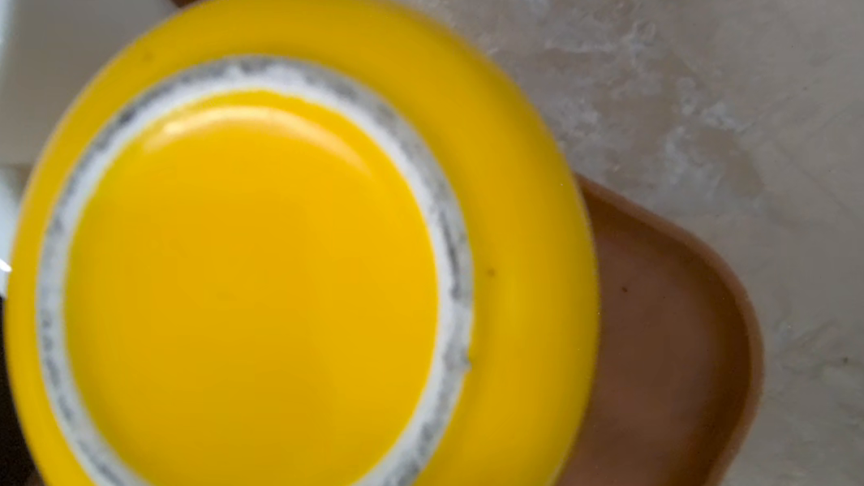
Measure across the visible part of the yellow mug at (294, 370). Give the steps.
Physical size ~ 6.9 cm
Opposite edges: (5, 307), (575, 432)
Size in the image = sqrt((575 - 5)**2 + (432 - 307)**2) = 584 px
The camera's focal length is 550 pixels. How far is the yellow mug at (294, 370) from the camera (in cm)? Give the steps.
Depth = focal length * physical size / size in the image = 550 * 6.9 / 584 = 6.5 cm
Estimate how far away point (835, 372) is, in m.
0.14
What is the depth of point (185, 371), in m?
0.06
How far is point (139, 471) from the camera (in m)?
0.06
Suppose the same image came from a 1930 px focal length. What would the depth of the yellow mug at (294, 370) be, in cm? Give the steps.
Depth = focal length * physical size / size in the image = 1930 * 6.9 / 584 = 22.8 cm
